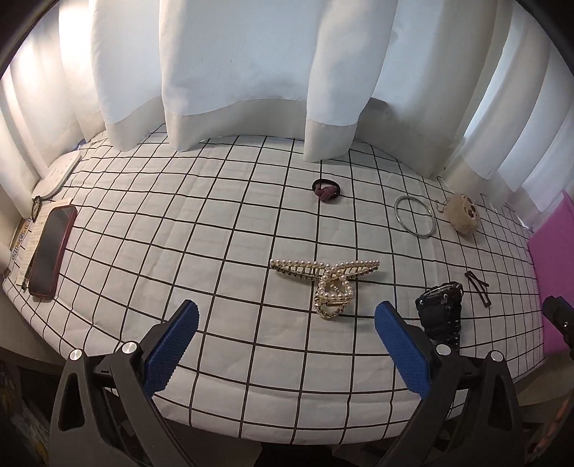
What's the camera depth reading for the point at (462, 217)? I need it in centimeters.

Around 25.1 cm

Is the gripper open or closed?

The gripper is open.

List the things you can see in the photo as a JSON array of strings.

["gripper fingers", "white surface with black grid lines", "white curtains", "phone", "beaded item", "dark red band", "thin metal ring", "round beige item", "black crumpled item", "small thin black item", "pink item"]

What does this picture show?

A black two-fingered gripper reaches over a white surface with a black grid pattern, where several small items are spread out in front of white curtains.

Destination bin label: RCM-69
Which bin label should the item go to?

RCM-69

Ranking the spot at (221, 200) and the point at (441, 310) by distance from the camera, which comes out farther?

The spot at (221, 200)

